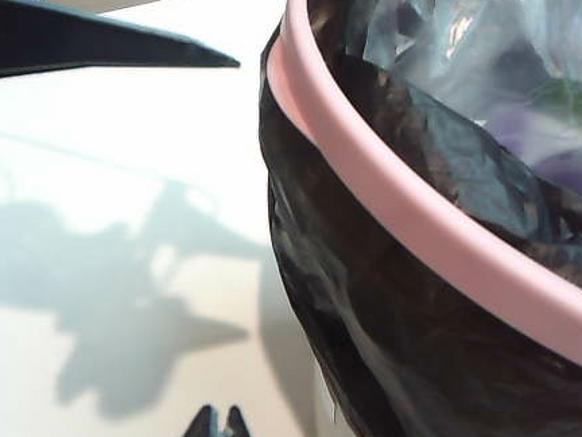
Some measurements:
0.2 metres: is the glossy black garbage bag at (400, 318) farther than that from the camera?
No.
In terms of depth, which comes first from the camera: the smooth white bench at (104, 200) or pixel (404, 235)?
Pretty sure it's pixel (404, 235).
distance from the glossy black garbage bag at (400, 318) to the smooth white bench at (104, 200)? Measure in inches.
My estimate is 16 inches.
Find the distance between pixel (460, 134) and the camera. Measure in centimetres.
I'd estimate 16 centimetres.
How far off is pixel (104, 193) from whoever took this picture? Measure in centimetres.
Maybe 51 centimetres.
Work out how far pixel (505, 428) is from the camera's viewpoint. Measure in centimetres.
15 centimetres or so.
